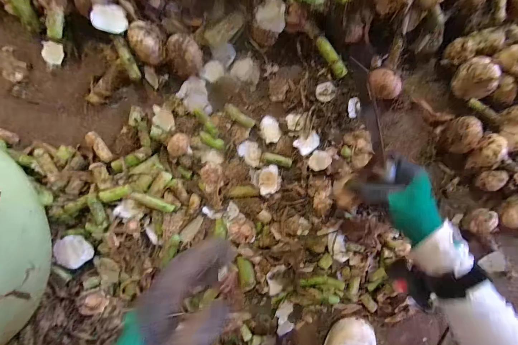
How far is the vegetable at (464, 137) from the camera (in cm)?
45.1
